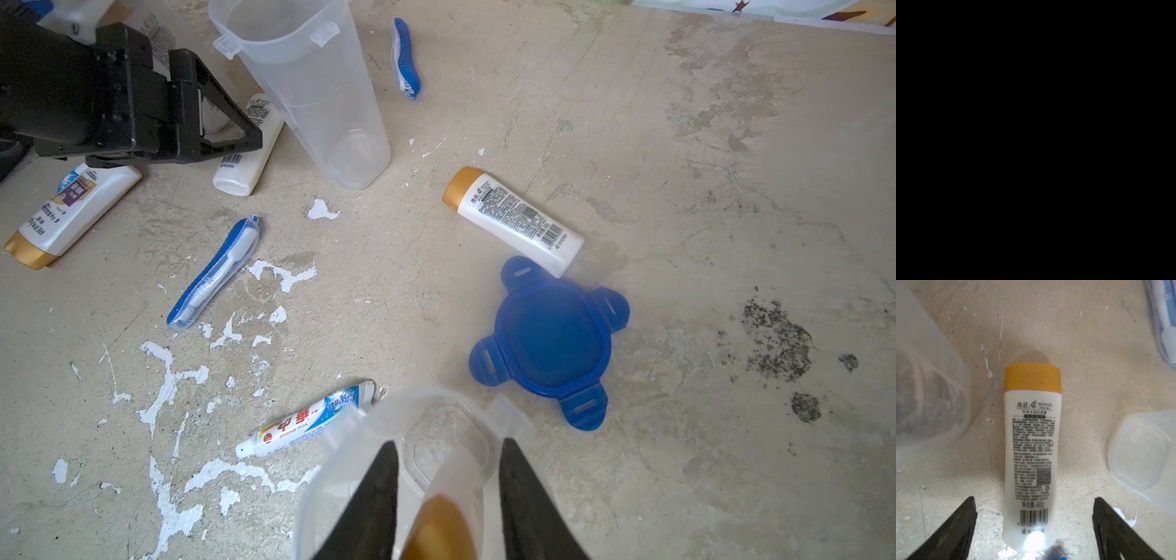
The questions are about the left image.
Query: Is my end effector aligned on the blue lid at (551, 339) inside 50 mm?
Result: Nope.
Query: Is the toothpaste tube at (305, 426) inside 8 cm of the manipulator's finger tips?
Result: Nope.
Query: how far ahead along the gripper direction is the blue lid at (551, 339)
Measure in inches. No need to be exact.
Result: 5 in.
